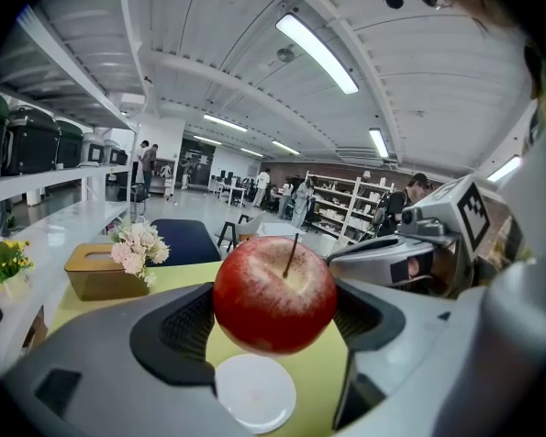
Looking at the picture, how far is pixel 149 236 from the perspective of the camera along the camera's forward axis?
26.3 centimetres

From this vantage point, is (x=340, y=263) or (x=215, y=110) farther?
(x=215, y=110)

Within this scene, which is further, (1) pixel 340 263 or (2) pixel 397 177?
(2) pixel 397 177

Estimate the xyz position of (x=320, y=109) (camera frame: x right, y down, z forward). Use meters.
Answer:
(1.010, -2.276, 2.375)

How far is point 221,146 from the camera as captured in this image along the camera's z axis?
16.891 feet

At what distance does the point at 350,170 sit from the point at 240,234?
4418mm

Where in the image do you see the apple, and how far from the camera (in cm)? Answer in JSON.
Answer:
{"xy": [274, 292], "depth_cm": 7.2}

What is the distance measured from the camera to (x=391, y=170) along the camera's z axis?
10.751 ft

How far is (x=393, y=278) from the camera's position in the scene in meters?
0.092

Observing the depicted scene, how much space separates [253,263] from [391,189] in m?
4.352

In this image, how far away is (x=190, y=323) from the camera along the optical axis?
0.069 m

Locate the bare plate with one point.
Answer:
[254,395]

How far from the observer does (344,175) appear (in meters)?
4.314

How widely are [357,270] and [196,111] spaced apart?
506.8 cm

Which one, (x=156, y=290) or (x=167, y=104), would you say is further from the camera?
(x=167, y=104)

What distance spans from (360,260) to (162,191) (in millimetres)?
5574

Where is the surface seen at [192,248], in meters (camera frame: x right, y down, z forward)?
(-0.416, 0.156, 0.650)

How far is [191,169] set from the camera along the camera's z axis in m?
5.217

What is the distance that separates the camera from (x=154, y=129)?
3.312 m
